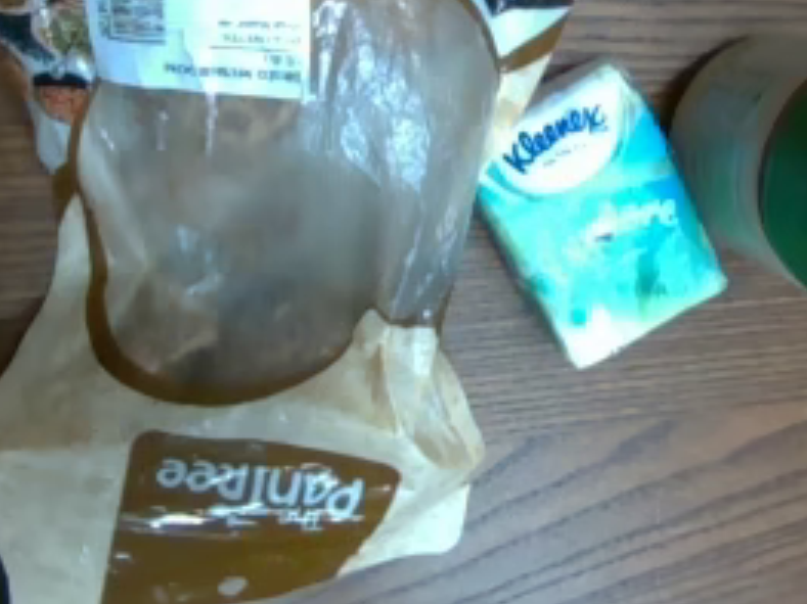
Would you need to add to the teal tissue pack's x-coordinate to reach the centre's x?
no

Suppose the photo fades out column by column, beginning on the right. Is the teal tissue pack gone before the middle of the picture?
yes

